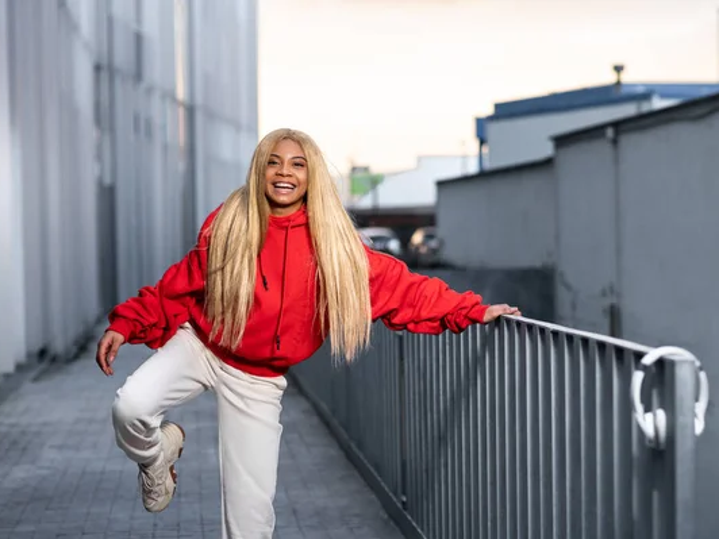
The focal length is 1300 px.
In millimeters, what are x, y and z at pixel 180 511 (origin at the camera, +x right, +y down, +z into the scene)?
(-898, 1214, 6503)

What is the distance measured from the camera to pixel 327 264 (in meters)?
4.14

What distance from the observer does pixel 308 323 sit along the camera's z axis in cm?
424

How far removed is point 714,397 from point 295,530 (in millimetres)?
5629

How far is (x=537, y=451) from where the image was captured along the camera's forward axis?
3975 millimetres

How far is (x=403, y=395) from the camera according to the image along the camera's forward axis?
20.2 feet

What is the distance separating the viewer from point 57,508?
6.64 metres

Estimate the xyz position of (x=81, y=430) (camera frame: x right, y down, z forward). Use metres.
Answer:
(-2.02, 1.17, 9.41)

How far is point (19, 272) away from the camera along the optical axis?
43.3ft

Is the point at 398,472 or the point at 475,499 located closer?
the point at 475,499

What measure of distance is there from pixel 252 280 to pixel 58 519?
9.15 ft

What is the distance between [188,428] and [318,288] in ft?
17.5

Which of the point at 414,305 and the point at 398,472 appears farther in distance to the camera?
the point at 398,472

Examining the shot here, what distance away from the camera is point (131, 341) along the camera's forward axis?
4349 millimetres

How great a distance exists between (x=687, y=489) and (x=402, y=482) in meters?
3.39

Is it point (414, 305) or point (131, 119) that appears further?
point (131, 119)

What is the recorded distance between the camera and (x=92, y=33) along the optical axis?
20.0 meters

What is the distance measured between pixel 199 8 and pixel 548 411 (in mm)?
21939

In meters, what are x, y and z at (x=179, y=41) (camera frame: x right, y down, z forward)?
(-3.43, -4.34, 24.64)

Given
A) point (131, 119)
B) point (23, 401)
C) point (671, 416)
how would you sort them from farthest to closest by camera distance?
1. point (131, 119)
2. point (23, 401)
3. point (671, 416)

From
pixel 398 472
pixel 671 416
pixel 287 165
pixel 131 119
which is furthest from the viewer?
pixel 131 119

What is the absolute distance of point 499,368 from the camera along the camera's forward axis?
439 cm

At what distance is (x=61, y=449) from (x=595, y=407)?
5830mm
